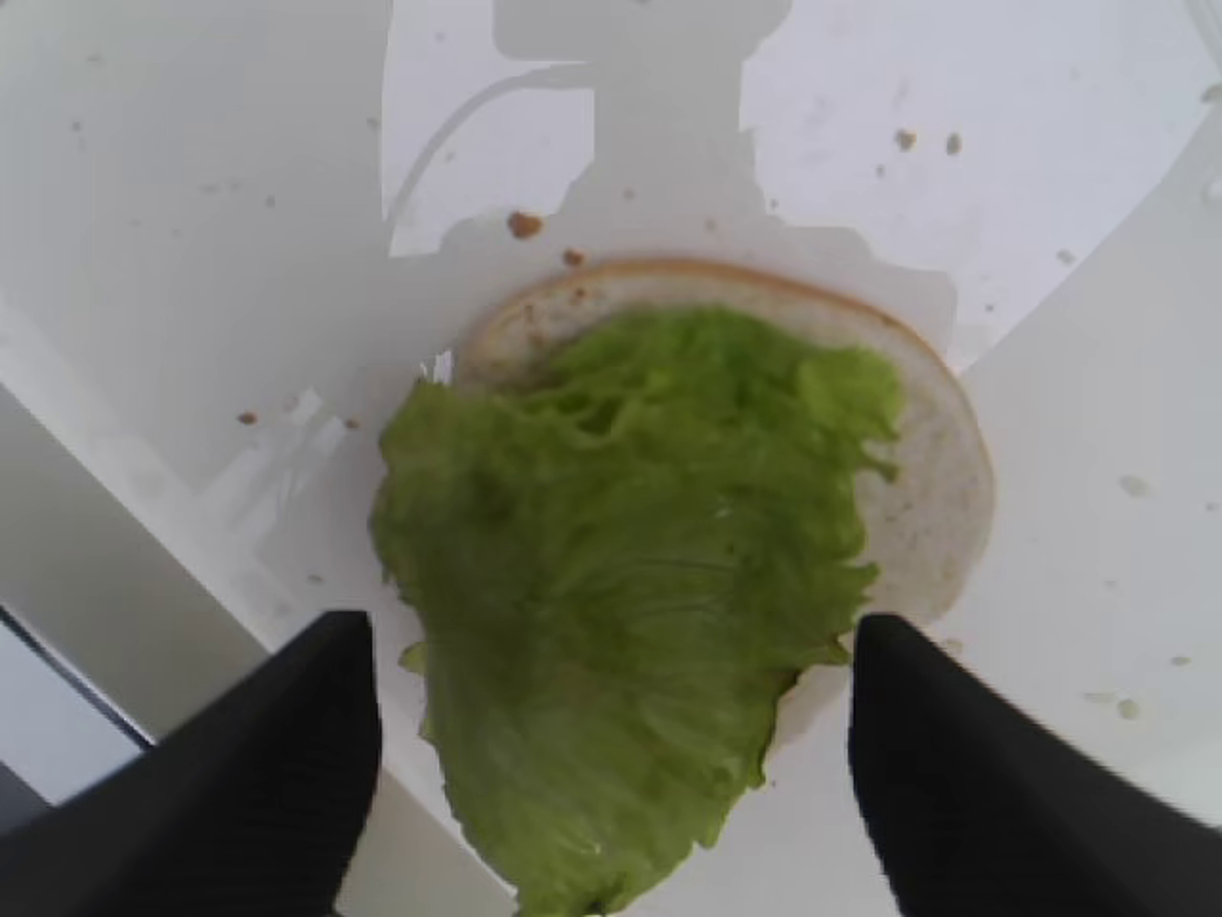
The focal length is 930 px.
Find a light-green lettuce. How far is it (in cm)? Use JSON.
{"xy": [631, 575], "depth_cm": 12.8}
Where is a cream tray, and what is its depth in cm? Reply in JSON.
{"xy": [1070, 232], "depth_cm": 13.6}
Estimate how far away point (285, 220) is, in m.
0.140
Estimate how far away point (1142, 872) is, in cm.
6.6
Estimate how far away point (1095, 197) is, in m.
0.134
